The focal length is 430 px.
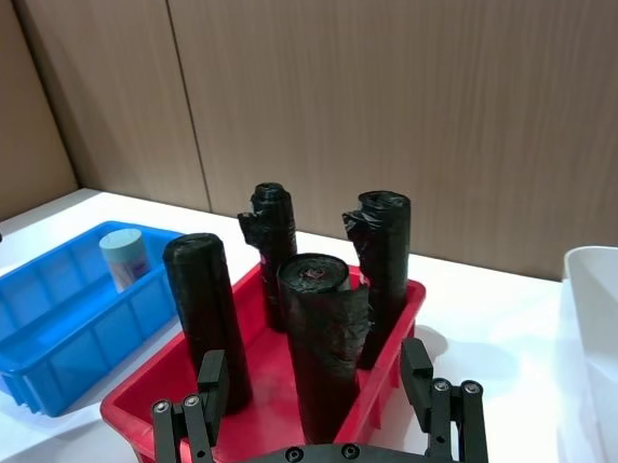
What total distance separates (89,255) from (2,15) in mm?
534

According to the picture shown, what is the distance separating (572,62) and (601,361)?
0.278 metres

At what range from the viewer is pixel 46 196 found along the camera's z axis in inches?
34.70

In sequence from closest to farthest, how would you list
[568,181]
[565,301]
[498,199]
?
1. [565,301]
2. [568,181]
3. [498,199]

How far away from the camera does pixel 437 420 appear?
5.05 inches

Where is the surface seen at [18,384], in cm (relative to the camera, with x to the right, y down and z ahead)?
(-25.3, 13.4, 36.7)

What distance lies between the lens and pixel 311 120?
1.886 feet

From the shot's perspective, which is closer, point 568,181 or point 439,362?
point 439,362

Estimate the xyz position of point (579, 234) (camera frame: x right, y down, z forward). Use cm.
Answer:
(29.8, 0.3, 46.8)

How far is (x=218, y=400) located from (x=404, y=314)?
252mm

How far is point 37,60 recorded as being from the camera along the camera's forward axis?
0.817 metres

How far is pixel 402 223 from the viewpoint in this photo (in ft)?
1.129

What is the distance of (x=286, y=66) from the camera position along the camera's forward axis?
557mm

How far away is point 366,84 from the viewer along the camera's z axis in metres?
0.513

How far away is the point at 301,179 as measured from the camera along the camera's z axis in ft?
2.063

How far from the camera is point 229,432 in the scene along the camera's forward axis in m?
0.359

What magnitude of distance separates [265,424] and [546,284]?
36.1 cm

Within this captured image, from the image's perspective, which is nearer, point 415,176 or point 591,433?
point 591,433

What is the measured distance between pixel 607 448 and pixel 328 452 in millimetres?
328

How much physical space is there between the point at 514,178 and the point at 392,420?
29.5cm

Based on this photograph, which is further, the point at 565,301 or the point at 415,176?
the point at 415,176

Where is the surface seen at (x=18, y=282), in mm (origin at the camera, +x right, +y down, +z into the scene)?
(-341, 60, 492)

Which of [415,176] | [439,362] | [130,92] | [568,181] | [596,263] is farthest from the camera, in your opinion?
[130,92]
